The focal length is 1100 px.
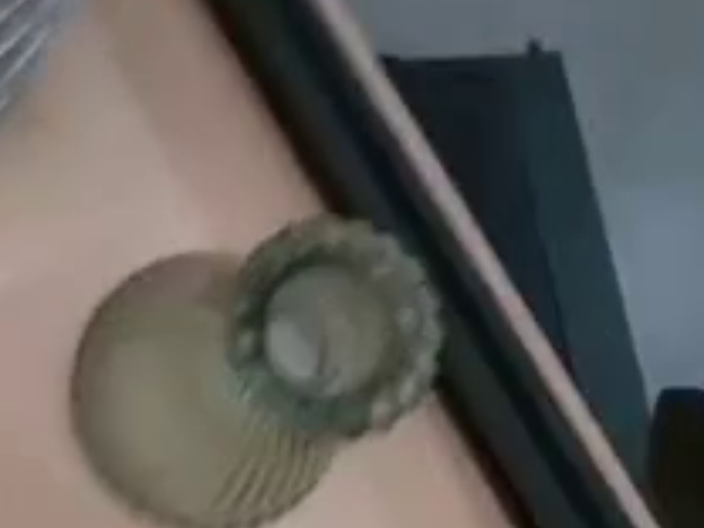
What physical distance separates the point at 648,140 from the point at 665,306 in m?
0.214

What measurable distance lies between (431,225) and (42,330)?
10.2 cm

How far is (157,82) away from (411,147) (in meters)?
0.069

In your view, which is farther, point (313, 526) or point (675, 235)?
point (675, 235)

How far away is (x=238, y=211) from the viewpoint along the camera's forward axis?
0.927ft

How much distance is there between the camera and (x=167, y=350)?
0.265m

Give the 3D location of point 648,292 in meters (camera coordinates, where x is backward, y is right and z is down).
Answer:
(-1.386, 0.350, 0.034)

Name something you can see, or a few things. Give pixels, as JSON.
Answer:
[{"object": "olive-grey candle stick holder", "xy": [255, 380]}]

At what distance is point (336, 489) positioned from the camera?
27.4 centimetres

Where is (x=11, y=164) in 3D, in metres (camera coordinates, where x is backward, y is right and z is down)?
(-0.263, -0.085, -0.025)

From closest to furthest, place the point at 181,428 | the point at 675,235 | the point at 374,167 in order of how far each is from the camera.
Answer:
the point at 181,428
the point at 374,167
the point at 675,235

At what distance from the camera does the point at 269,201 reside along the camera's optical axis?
0.940 ft

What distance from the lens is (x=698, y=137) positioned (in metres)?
1.471

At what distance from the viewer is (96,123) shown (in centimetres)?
27.4

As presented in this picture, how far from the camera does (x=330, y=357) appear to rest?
7.59 inches

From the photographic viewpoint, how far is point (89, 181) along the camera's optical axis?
0.270 meters

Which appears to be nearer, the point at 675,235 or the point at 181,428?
the point at 181,428

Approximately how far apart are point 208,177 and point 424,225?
5.7 cm
